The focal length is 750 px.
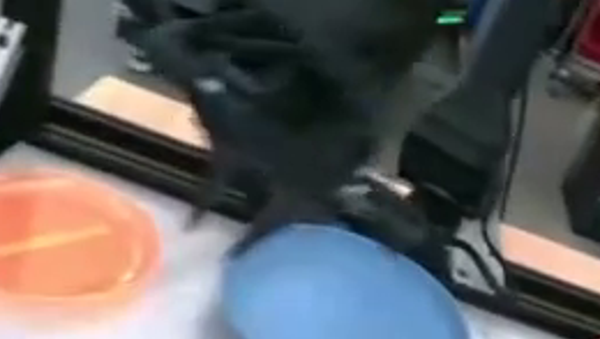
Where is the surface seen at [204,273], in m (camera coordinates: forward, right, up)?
(0.583, -0.072, -0.081)

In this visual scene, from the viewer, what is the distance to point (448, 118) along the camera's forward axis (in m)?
0.60

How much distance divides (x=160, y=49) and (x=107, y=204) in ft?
0.75

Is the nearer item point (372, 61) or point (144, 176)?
point (372, 61)

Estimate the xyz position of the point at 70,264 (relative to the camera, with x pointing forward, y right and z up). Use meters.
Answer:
(0.542, -0.159, -0.068)

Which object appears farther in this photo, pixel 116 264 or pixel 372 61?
pixel 116 264

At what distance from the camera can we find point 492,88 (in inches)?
23.34

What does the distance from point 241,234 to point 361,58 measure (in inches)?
13.07

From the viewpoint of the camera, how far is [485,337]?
610 mm

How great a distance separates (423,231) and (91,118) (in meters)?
0.31

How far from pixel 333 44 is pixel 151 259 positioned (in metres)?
0.30

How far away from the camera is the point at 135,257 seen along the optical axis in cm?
56.8

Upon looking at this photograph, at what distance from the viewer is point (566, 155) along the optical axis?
344.9 cm

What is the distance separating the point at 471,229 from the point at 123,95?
1.226ft

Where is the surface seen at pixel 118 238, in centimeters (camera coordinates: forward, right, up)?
(58.2, -13.4, -5.4)

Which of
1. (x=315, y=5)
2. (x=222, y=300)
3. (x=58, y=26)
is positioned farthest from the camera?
(x=58, y=26)

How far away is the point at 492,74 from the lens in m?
0.59

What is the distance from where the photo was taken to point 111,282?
537 mm

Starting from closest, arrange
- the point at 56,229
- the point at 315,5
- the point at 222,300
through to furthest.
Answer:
the point at 315,5 → the point at 222,300 → the point at 56,229

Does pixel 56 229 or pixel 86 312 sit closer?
pixel 86 312

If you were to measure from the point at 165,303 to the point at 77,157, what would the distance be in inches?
7.22

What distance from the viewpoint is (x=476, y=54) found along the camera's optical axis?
0.59 meters

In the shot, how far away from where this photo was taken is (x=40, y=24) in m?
0.62
